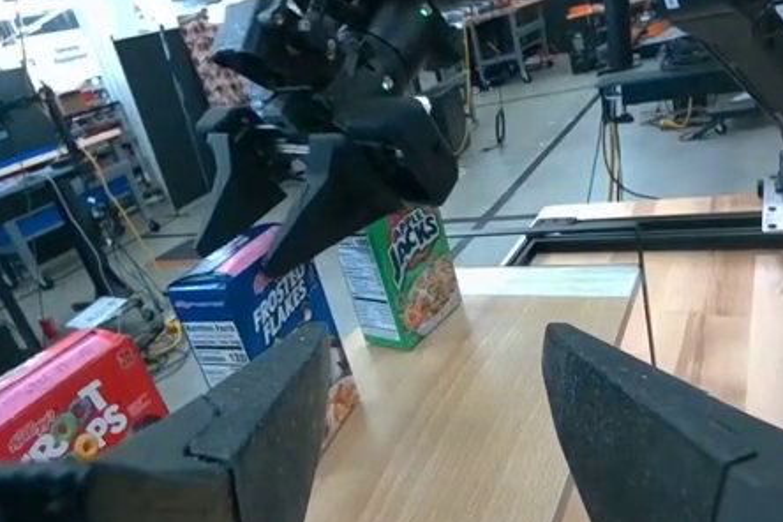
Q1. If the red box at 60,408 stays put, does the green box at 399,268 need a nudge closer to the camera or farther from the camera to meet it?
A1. closer

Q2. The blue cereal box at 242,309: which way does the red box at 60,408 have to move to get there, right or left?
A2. right

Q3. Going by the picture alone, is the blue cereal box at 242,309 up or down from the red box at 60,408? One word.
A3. up

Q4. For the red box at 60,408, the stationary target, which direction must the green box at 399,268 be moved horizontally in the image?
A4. left

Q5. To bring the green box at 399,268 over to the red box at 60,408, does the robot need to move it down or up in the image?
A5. down

